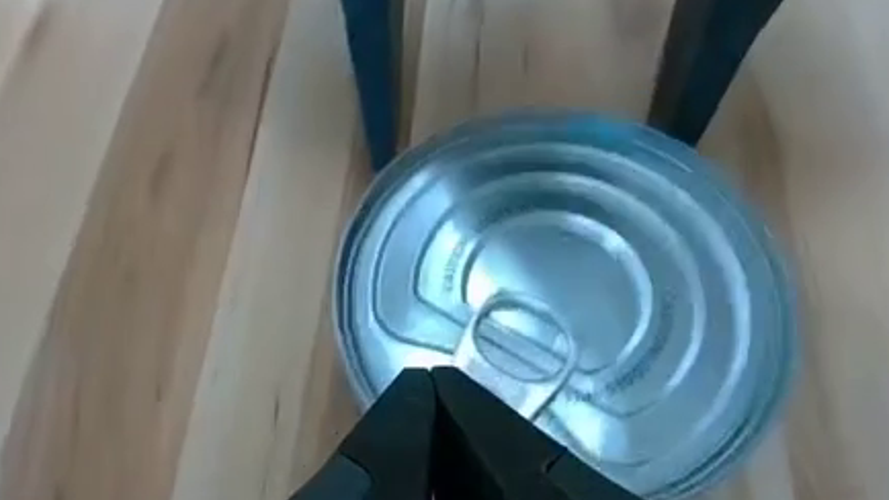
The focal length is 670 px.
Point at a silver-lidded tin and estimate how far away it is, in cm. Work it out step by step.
Position in the image: (560, 259)
Endpoints: (357, 214), (793, 363)
Apparent span = √((793 − 357)² + (363 − 214)²) = 461 px
Real span ≈ 8.4 cm
Distance = focal length × real span / apparent span = 670 × 8.4 / 461 = 12.2 cm
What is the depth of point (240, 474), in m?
0.15
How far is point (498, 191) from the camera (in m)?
0.13
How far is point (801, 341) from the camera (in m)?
0.15
